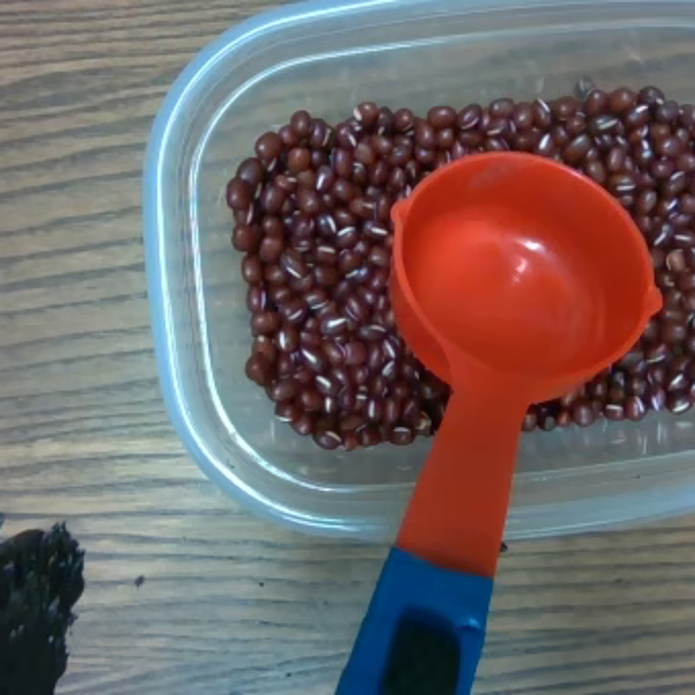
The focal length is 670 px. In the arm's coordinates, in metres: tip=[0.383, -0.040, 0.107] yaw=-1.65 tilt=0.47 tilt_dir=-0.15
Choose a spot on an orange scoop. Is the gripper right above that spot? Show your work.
Orange scoop: at (524, 285)
Going straight down, the gripper lands at: (398, 509)
Gap right in the image ≈ 0.034 m
Gap up in the image ≈ 0.049 m
Image right, in the arm's axes = (cos(yaw), sin(yaw)) = (cos(-1.65), sin(-1.65)) = (-0.079, -0.997)
Image up, in the arm's axes = (-sin(yaw), cos(yaw)) = (0.997, -0.079)
Move = gap right * image right + gap up * image up = 0.034 * (-0.079, -0.997) + 0.049 * (0.997, -0.079) = (0.046, -0.038) m
Goal = tip + move = (0.383, -0.040) + (0.046, -0.038) = (0.429, -0.078) m
Distance to move = sqrt(0.046^2 + (-0.038)^2) = 0.060 m
Lined up (within 0.02 m)? 0.060 >= 0.02, so no
